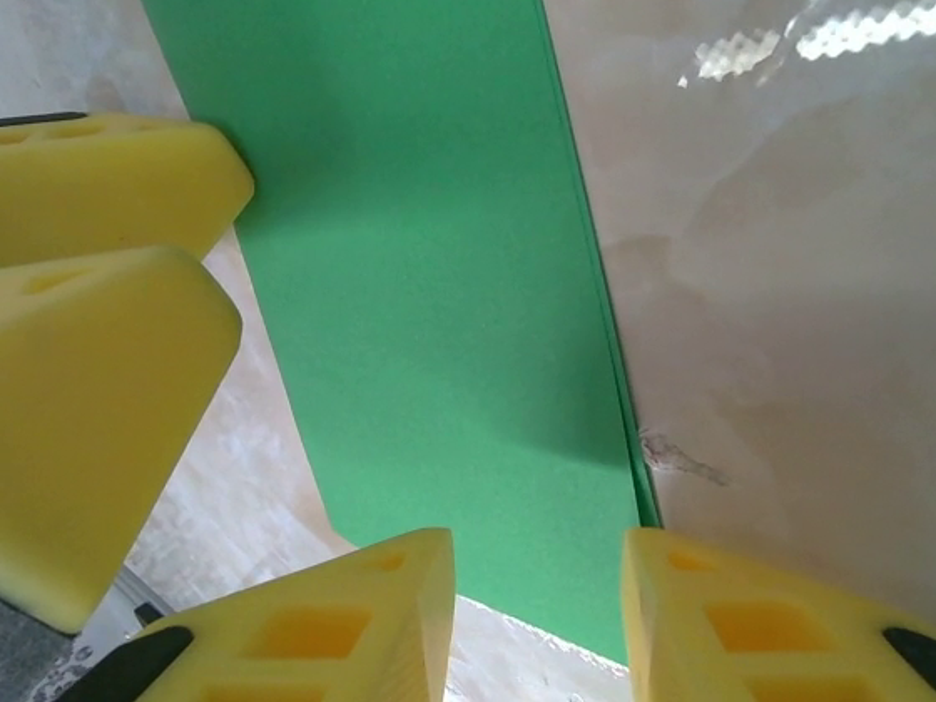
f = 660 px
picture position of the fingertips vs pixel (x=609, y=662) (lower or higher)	Higher.
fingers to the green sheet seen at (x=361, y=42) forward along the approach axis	1.2 inches.
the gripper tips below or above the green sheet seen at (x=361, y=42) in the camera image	Below.
